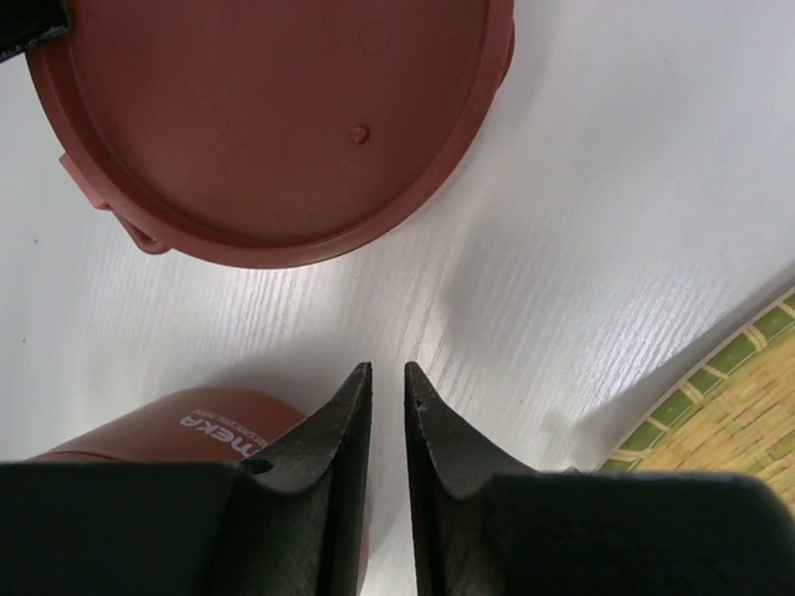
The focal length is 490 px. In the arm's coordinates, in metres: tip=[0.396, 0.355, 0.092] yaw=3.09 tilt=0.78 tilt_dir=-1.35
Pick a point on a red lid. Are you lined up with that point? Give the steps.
Red lid: at (257, 133)
Going straight down, the gripper lands at: (429, 328)
Error right in the picture ≈ -0.045 m
Error up in the picture ≈ 0.072 m
Picture right, in the arm's axes = (cos(yaw), sin(yaw)) = (cos(3.09), sin(3.09)) = (-0.999, 0.052)
Picture up, in the arm's axes = (-sin(yaw), cos(yaw)) = (-0.052, -0.999)
Move = error right × picture right + error up × picture up = -0.045 × (-0.999, 0.052) + 0.072 × (-0.052, -0.999) = (0.041, -0.074) m
New position = tip + move = (0.396, 0.355) + (0.041, -0.074) = (0.437, 0.281) m
Length of the move = √(0.041² + (-0.074)²) = 0.085 m
Lined up (within 0.02 m)? 0.085 ≥ 0.02, so no
